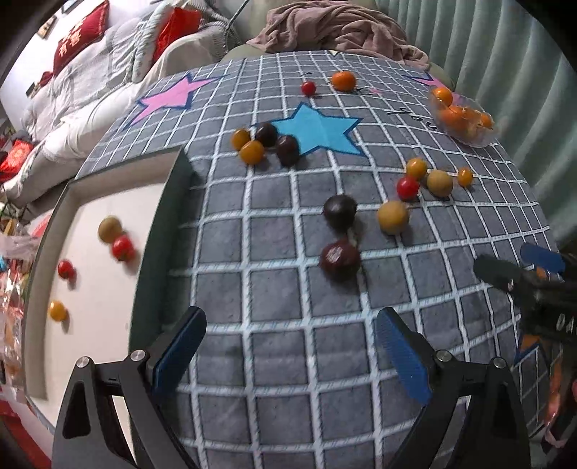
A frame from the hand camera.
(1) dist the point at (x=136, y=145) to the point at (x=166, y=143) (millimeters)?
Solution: Around 67 mm
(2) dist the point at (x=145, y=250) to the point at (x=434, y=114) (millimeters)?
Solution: Around 379 mm
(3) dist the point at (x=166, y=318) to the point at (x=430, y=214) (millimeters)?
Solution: Around 232 mm
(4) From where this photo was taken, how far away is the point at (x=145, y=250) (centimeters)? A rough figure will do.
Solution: Around 12 cm
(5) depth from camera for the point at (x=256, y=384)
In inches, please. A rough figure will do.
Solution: Around 5 in
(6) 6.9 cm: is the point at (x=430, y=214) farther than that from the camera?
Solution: Yes
